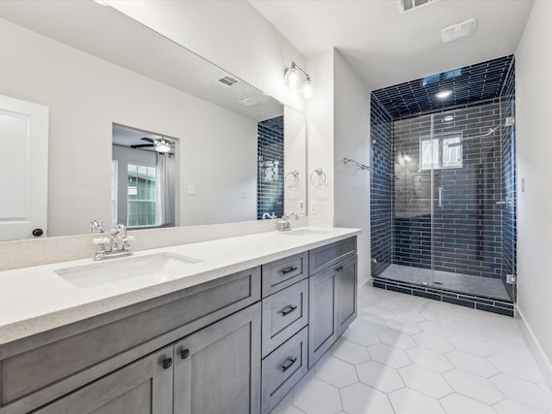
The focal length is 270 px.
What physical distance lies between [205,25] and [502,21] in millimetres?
2352

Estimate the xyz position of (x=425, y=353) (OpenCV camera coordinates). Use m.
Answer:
(1.06, 1.04, 1.92)

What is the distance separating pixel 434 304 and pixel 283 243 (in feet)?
7.34

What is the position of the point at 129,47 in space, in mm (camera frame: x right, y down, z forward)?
(-713, -778, 1284)

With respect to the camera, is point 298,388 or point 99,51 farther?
point 298,388

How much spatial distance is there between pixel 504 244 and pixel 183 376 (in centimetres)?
397

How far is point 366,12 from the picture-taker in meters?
2.11

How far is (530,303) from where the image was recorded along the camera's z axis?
2.10 m

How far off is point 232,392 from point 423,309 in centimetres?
237

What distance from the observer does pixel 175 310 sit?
2.77 ft

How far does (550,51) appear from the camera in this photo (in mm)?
1625

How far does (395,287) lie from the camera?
10.7 feet

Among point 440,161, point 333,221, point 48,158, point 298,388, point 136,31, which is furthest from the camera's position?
point 440,161

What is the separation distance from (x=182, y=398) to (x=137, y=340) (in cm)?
28

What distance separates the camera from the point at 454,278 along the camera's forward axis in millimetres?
3589

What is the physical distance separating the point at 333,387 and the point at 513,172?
2.74 m

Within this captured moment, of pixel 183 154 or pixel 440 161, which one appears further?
pixel 440 161

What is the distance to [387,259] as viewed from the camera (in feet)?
13.3

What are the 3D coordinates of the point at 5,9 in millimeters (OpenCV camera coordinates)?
(-952, -695, 920)

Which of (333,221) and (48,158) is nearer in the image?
(48,158)

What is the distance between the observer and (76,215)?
1092mm

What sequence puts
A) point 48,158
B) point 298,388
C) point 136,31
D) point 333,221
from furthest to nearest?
point 333,221
point 298,388
point 136,31
point 48,158

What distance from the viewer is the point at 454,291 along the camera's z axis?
116 inches
